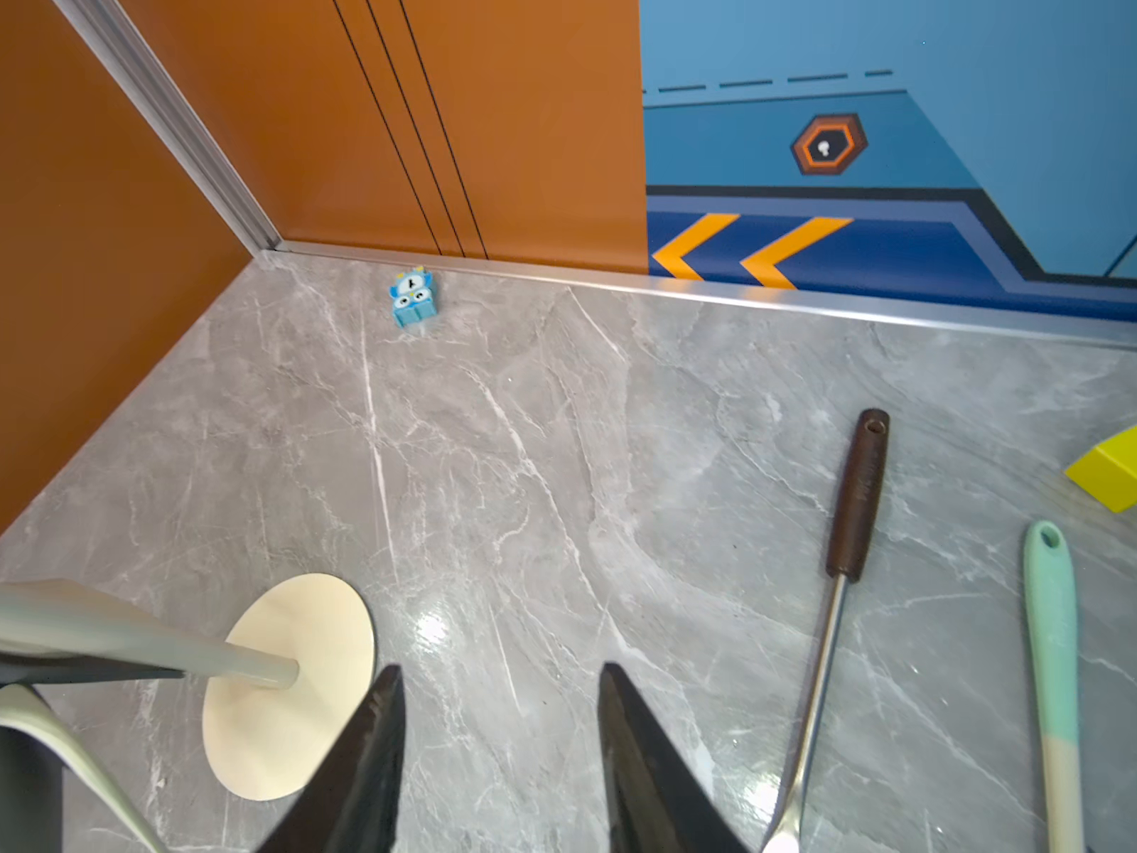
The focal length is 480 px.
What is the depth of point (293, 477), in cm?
46.8
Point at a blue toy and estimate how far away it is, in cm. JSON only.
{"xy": [414, 306], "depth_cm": 53.8}
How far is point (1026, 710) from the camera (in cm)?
24.2
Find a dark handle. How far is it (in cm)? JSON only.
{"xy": [860, 492], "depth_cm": 29.9}
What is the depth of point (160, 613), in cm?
42.5
